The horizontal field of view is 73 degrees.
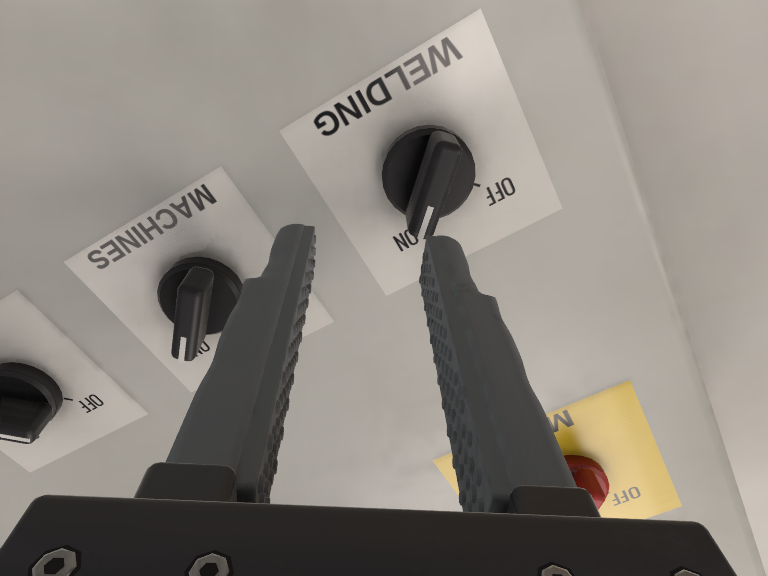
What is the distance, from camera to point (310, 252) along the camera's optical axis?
0.493ft

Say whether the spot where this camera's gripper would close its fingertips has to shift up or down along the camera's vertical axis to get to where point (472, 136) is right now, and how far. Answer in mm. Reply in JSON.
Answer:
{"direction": "up", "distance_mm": 47}

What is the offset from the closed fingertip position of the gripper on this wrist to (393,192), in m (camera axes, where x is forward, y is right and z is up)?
(0.030, 0.009, 0.026)

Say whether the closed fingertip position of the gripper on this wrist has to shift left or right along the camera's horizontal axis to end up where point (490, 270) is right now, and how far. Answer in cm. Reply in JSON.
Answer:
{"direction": "right", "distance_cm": 5.1}

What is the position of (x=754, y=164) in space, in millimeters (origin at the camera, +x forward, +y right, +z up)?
(340, 243, 81)

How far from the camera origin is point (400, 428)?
0.271 metres

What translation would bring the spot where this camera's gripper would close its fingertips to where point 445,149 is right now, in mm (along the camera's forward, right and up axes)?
(4, 25, 35)

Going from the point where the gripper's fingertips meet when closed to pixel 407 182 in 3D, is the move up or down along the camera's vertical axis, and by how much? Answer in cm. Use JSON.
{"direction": "up", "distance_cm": 2.9}

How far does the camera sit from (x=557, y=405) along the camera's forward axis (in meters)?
0.265

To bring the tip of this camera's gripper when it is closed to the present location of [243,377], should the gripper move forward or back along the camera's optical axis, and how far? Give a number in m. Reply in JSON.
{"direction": "back", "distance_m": 0.073}

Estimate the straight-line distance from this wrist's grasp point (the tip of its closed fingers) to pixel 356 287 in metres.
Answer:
0.062

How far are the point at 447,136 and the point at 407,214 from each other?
0.032m

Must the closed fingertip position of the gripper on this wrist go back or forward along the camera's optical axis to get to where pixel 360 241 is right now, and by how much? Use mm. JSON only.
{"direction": "forward", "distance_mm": 49}

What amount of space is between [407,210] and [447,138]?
3.2 centimetres

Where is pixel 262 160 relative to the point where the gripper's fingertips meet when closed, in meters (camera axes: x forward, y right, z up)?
(0.032, -0.042, 0.038)

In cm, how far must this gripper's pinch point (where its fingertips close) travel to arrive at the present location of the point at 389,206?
4.8

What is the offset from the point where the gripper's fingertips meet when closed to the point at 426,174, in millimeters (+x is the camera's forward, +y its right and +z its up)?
(10, 19, 28)

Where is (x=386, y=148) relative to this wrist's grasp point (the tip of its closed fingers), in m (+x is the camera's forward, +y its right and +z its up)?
(0.031, 0.006, 0.042)

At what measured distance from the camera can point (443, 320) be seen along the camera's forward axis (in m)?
0.126

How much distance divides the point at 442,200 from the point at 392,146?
0.031 m
